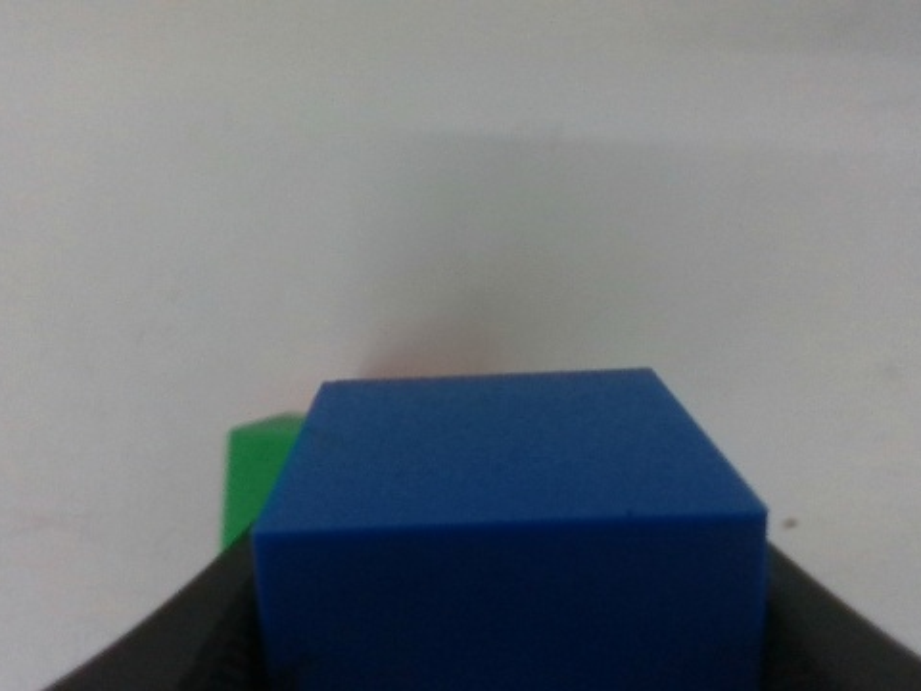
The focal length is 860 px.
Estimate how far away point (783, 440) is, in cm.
28.7
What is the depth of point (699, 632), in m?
0.10
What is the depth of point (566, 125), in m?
0.30
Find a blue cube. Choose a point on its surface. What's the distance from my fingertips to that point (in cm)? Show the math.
Where the fingertips would meet: at (493, 584), depth ~ 11.9 cm
Blue cube: at (511, 528), depth ~ 9.1 cm
Ahead = object depth - fingertip depth = 9.1 - 11.9 = -2.8 cm
Right of the fingertips ~ 0.0 cm
Down from the fingertips ~ -1.3 cm
Distance = sqrt(ahead**2 + right**2 + down**2) = sqrt((-2.8)**2 + 0.0**2 + (-1.3)**2) = 3.1 cm
